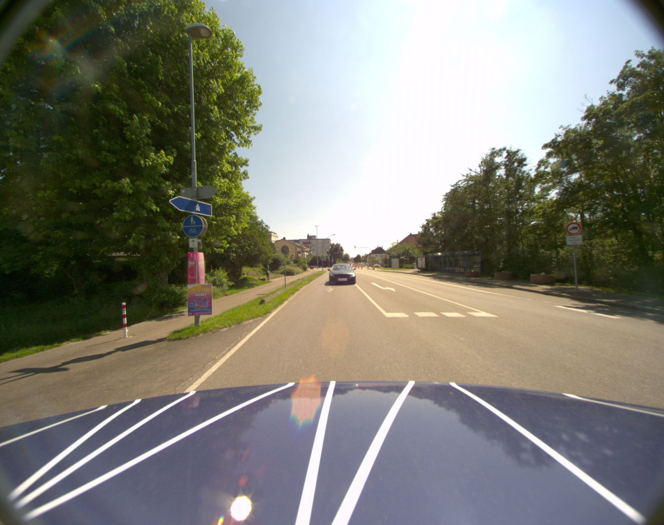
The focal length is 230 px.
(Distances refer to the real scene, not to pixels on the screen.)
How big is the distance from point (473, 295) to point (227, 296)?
574 inches

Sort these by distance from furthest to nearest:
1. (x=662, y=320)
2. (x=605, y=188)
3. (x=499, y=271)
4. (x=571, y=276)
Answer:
(x=499, y=271)
(x=571, y=276)
(x=605, y=188)
(x=662, y=320)

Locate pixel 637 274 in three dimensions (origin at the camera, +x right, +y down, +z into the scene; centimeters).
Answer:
(1515, 45, 1162)

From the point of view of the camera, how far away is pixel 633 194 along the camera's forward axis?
10.9 meters

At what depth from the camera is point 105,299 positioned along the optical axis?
1161cm

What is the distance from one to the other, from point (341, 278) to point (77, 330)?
42.4 ft

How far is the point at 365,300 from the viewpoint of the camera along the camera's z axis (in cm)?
989

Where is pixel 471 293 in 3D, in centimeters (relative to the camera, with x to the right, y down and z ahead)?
(727, 152, 1227)

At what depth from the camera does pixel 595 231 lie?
39.0ft

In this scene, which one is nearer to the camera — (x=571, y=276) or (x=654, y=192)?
(x=654, y=192)

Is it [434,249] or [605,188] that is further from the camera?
[434,249]

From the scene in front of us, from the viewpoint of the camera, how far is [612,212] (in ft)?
35.5

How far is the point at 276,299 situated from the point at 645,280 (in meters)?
18.1

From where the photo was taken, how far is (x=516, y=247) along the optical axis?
69.0ft

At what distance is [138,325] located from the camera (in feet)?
29.3

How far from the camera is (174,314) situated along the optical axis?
10.4 meters

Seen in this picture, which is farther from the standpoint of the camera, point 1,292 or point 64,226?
point 1,292

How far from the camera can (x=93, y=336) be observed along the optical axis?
7.59m

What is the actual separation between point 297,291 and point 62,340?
28.3 feet

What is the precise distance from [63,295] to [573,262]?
99.7 feet

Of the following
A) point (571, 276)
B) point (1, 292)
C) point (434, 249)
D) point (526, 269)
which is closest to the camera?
point (1, 292)

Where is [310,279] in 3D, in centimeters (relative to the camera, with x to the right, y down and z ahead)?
(-215, 135, 2231)

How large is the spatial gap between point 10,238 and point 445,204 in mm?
32552
